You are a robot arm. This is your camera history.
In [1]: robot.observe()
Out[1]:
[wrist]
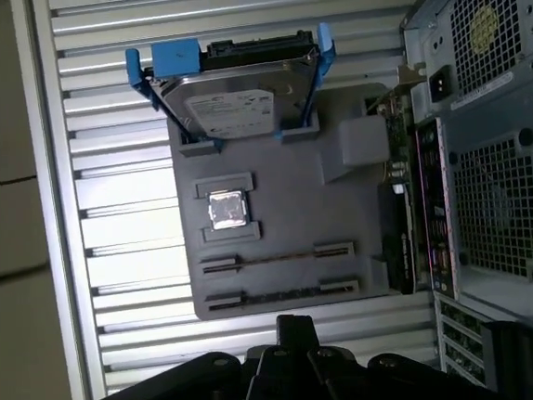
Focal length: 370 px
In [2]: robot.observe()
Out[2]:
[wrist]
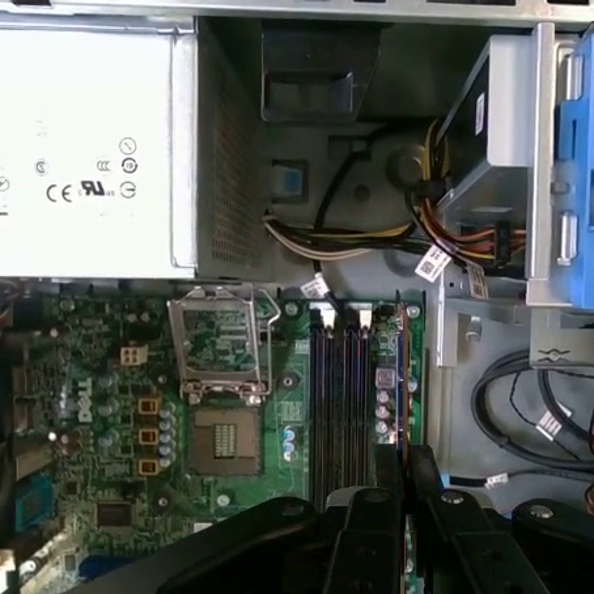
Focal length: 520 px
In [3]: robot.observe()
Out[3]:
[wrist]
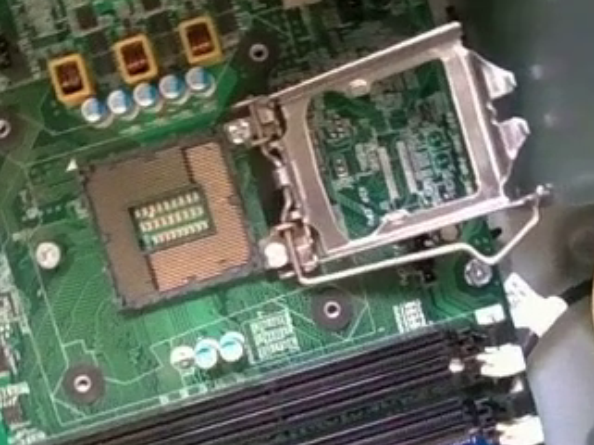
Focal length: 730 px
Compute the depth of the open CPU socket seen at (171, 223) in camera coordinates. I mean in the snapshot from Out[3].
Depth: 0.207m.
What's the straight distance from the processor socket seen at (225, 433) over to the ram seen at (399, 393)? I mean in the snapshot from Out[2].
Roughly 0.107m.
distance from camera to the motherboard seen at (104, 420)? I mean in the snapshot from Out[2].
About 0.309m.
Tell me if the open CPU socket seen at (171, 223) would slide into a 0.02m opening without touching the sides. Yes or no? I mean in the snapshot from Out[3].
no
